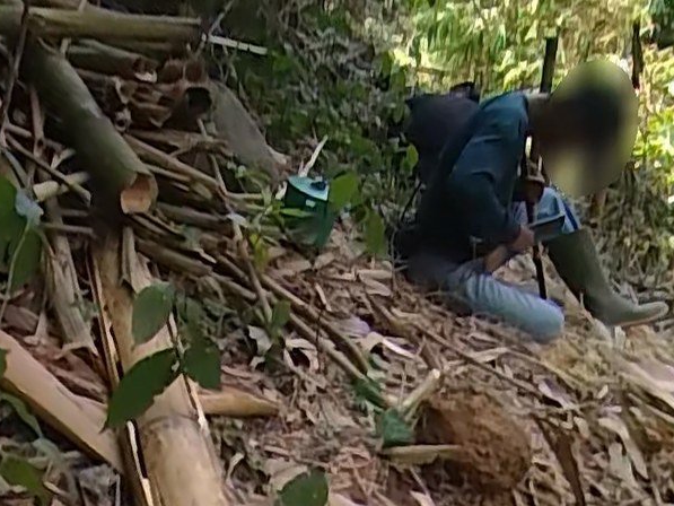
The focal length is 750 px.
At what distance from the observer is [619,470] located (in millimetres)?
1297

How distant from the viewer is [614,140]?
7.677 feet

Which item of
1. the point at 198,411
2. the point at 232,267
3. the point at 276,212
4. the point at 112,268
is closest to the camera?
the point at 198,411

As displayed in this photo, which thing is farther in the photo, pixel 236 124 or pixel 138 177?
pixel 236 124

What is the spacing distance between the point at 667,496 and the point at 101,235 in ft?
3.358

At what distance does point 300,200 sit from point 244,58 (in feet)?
4.246

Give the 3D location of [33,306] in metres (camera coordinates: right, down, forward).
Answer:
(-0.405, 0.072, 0.981)

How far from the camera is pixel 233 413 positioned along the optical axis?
0.962 m

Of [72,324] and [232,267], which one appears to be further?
[232,267]

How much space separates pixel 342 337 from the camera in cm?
126.6

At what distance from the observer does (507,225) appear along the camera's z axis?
1.988 m

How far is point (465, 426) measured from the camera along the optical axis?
997mm

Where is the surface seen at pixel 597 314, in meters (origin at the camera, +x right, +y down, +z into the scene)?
(0.784, 0.185, 2.310)

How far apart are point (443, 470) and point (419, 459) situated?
33 millimetres

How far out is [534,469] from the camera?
1.080 metres

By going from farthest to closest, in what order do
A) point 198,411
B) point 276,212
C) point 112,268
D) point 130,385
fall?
point 276,212, point 112,268, point 198,411, point 130,385

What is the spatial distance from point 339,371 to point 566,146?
129.7cm

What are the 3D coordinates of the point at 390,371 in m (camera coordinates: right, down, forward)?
(0.090, 0.200, 1.281)

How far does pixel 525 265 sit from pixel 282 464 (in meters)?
2.135

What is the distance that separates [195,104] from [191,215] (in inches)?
10.43

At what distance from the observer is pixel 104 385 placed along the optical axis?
2.969 ft

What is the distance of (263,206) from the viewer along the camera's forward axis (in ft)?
5.069

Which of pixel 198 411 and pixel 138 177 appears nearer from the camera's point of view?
pixel 198 411
